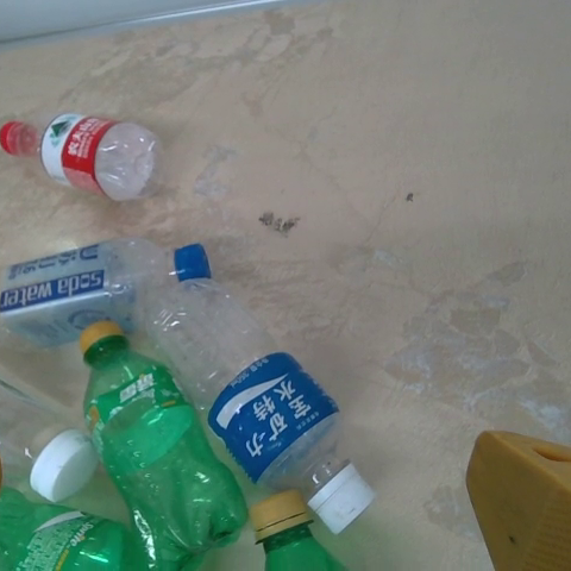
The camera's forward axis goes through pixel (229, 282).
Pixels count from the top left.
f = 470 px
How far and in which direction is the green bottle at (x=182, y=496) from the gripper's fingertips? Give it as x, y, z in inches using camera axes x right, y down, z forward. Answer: (-1.0, 3.0, 5.8)
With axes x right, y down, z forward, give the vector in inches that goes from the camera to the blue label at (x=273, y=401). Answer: (0.9, 2.4, 9.5)
